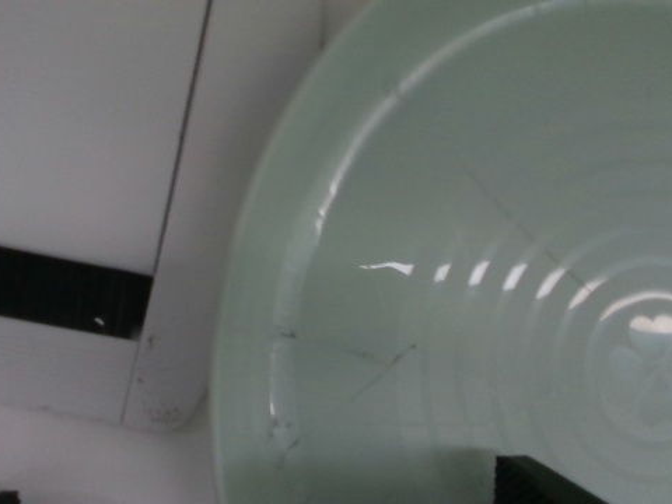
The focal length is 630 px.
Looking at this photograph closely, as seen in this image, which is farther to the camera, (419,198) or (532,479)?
(419,198)

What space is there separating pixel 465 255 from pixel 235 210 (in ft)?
0.17

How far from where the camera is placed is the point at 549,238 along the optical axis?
0.14 meters

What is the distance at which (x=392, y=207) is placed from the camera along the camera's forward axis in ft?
0.46

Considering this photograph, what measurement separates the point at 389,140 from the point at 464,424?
6.5 cm

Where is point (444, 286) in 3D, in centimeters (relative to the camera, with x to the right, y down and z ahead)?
(2.4, 0.8, 14.1)

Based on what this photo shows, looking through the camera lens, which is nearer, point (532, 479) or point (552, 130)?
point (532, 479)

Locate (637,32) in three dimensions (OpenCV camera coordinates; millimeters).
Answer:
(65, -47, 139)

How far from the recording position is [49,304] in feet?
0.42

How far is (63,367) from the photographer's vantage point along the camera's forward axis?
13.0 cm

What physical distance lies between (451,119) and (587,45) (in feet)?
0.11

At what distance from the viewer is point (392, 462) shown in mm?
142

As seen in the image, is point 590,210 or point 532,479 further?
point 590,210

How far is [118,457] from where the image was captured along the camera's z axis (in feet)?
0.44

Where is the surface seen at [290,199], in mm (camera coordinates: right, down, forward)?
(-10, -11, 134)

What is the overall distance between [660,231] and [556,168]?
2.7 centimetres

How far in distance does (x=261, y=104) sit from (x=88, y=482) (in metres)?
0.09

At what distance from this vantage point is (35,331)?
0.422ft

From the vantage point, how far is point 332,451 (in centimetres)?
14.1

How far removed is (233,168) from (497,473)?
0.272ft

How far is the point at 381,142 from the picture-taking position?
0.14 meters
